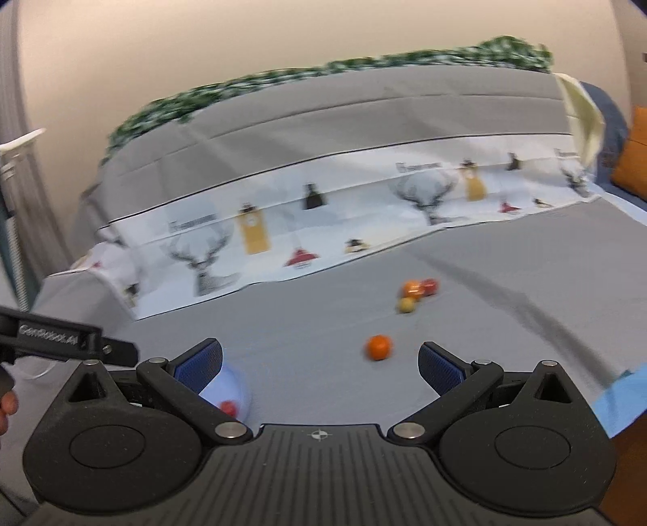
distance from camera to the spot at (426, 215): 75.5 centimeters
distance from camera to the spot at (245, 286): 67.7 centimeters
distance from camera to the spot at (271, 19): 67.3 centimeters
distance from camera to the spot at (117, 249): 67.0 centimeters
